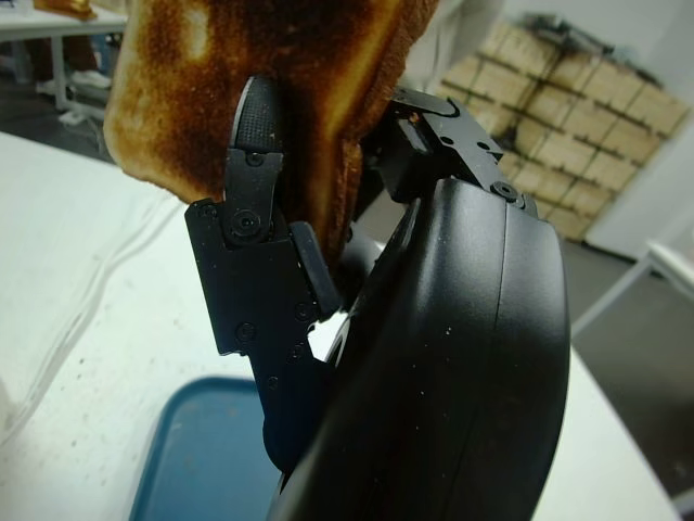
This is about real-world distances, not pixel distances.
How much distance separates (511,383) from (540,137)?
3055 millimetres

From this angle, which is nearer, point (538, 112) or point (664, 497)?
point (664, 497)

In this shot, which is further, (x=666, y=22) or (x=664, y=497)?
(x=666, y=22)

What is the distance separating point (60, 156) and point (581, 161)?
10.433 feet

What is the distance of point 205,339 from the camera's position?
0.300m

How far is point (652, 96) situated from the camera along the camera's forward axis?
2.178m

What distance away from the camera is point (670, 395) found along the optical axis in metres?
1.725

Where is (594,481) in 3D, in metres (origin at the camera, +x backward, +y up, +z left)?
(-0.310, -0.222, -0.254)

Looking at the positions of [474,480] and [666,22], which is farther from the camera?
[666,22]

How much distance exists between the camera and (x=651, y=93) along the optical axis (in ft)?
7.125

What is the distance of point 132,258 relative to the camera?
0.346 meters

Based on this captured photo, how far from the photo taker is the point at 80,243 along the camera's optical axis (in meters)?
0.339

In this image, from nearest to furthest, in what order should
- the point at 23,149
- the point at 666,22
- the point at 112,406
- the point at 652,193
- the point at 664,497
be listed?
1. the point at 112,406
2. the point at 664,497
3. the point at 23,149
4. the point at 666,22
5. the point at 652,193

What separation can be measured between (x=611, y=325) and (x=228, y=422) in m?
2.698

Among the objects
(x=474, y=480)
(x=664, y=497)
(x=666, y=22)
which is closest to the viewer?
(x=474, y=480)

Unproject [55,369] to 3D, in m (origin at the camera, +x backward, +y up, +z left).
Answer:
(-0.240, -0.086, 0.209)

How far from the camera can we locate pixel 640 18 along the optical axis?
87.33 inches

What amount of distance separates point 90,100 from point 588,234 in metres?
4.077

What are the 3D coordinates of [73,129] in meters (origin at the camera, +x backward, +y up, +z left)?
(-1.828, 0.711, 1.491)

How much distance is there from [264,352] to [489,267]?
0.165 ft

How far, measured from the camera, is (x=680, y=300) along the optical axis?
2.879 m

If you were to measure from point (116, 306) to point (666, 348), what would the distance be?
3070 millimetres

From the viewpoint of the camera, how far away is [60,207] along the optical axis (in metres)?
0.367
